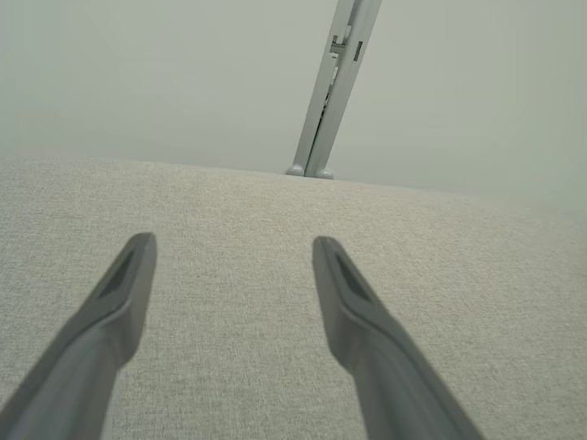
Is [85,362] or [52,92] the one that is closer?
[85,362]

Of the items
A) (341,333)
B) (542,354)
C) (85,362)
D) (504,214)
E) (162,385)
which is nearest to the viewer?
(85,362)

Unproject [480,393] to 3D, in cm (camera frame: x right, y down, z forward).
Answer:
(11.6, 10.9, 26.5)

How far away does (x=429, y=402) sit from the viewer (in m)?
0.07

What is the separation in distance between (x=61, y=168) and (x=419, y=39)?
686 millimetres

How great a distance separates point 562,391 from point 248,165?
25.70 inches

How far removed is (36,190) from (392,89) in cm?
69.4

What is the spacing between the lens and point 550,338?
1.090 feet

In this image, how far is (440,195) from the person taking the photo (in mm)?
558

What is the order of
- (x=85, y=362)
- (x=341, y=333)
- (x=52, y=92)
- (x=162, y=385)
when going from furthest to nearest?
(x=52, y=92)
(x=162, y=385)
(x=341, y=333)
(x=85, y=362)

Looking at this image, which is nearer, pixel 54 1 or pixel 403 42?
pixel 54 1

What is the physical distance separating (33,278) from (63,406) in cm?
22.4

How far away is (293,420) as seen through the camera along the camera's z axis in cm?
21.1

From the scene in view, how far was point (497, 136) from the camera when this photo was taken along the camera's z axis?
936 millimetres

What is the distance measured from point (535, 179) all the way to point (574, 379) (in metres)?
0.83

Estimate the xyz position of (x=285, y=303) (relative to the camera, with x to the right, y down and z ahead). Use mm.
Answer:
(-6, 59, 280)

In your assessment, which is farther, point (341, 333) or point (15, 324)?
point (15, 324)

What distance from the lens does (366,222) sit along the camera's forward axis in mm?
418

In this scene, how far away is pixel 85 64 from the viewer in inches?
25.73

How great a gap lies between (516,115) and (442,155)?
16.6 cm

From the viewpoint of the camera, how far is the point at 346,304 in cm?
8.4

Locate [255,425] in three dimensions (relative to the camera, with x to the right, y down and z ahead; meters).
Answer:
(-0.019, 0.107, 0.202)

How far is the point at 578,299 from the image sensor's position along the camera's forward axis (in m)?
0.40
